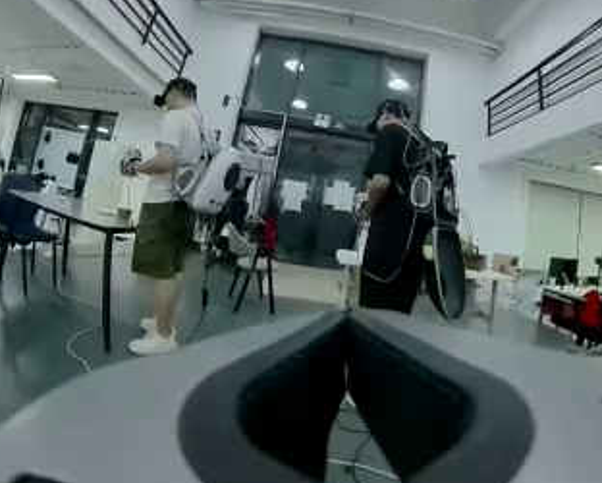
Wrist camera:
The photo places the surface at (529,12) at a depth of 9.5 feet.
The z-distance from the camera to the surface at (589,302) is 4.9 feet.
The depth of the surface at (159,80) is 12.9 feet.
